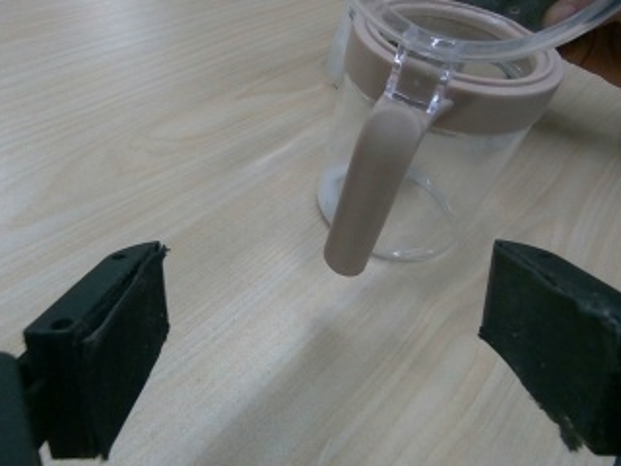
Input: What distance is the surface at (x=350, y=224) from the camera at in centimetres?
Output: Close to 14.7 cm.
Input: What depth would a depth sensor at the camera report for the surface at (x=513, y=20) in centimetres?
Output: 19.7 cm from the camera.
Input: Depth comparison between the surface at (x=389, y=367) and the surface at (x=503, y=237): which is farther?
Output: It's the surface at (x=503, y=237).
Input: From the camera, how far is the surface at (x=220, y=202) in centimetres?
Output: Roughly 21.4 cm.
Input: Tell me how far it is between the surface at (x=503, y=237) and the surface at (x=350, y=224). Report lengths in centimetres.
Output: That's roughly 12.1 cm.
Input: Is the surface at (x=488, y=362) nearer to the camera than the surface at (x=63, y=90), or the other way round?
Output: The surface at (x=488, y=362), it seems.
